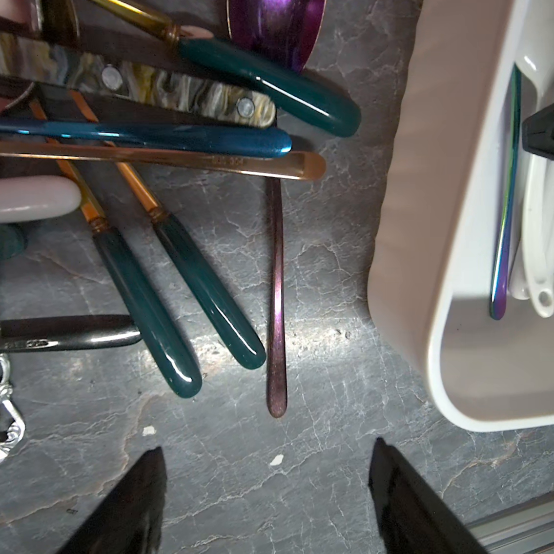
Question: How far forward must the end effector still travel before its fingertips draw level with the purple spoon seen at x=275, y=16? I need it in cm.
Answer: 8.6 cm.

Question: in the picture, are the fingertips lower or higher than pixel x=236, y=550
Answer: Higher.

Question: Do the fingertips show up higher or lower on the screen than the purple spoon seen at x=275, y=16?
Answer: Lower.

